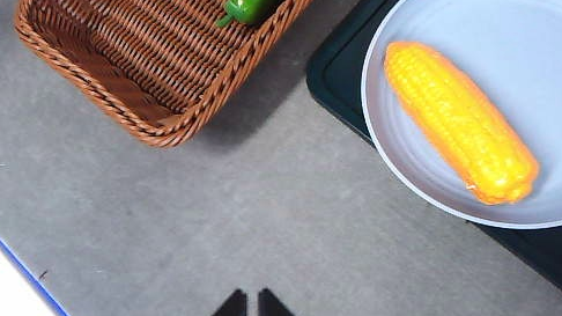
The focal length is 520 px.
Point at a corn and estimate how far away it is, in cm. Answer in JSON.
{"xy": [473, 137], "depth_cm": 33.0}
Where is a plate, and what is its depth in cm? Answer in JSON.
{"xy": [519, 19], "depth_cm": 38.7}
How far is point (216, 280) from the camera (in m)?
0.39
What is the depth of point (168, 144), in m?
0.36
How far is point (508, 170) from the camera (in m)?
0.32
